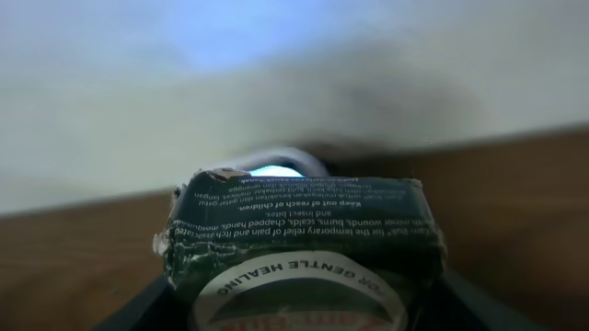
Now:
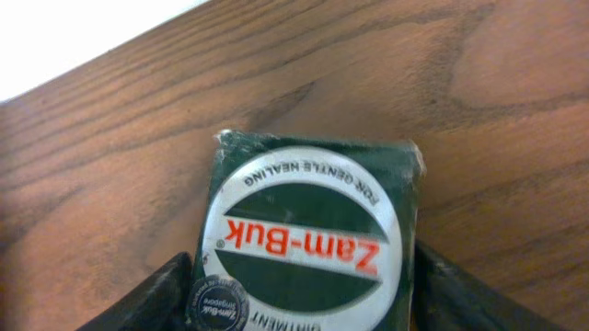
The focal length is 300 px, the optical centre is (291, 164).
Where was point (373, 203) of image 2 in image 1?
moved
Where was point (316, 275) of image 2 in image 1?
out of view
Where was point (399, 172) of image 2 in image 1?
moved
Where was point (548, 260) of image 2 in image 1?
out of view
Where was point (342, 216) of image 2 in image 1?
moved
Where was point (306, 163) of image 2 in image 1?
moved
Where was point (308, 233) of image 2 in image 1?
moved
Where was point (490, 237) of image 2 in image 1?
out of view
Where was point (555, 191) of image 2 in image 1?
out of view
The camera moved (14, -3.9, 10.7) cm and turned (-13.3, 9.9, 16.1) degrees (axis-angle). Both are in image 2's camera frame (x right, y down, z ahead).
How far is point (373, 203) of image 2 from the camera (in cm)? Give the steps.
In image 1: it moved, so can't triangulate
Depth ~ 7.5 cm
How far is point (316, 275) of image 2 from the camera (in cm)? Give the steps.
In image 1: out of view, so can't triangulate
Depth ~ 7.3 cm
